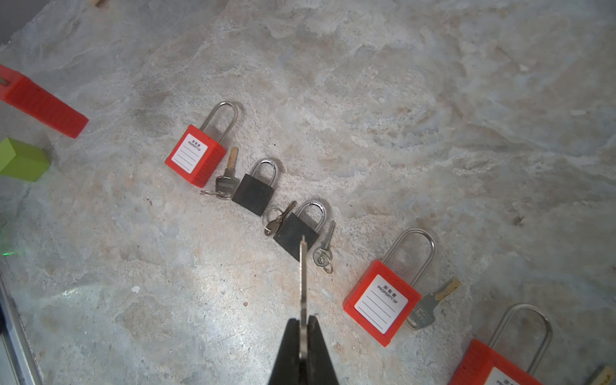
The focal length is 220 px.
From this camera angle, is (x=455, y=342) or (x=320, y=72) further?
(x=320, y=72)

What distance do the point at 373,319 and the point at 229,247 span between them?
0.455 feet

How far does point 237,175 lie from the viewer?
0.222 metres

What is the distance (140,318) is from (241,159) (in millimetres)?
177

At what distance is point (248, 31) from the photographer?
0.819ft

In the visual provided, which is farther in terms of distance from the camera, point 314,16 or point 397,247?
point 314,16

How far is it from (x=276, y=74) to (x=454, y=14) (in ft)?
0.596

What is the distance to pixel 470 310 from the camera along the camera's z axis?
170mm

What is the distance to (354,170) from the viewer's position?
0.666 feet

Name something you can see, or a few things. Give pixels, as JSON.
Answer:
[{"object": "key", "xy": [302, 277]}]

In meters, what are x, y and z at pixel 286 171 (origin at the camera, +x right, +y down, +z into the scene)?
(-0.011, -0.032, 0.214)

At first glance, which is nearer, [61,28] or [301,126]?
[301,126]

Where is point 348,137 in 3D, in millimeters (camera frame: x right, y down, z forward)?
(50, -62, 209)

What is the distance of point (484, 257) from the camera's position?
17.4 cm

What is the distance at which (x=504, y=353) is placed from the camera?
0.529ft

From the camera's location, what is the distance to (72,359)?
8.61 inches

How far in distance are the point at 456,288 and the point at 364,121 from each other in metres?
0.156

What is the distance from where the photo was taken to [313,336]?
0.079 metres
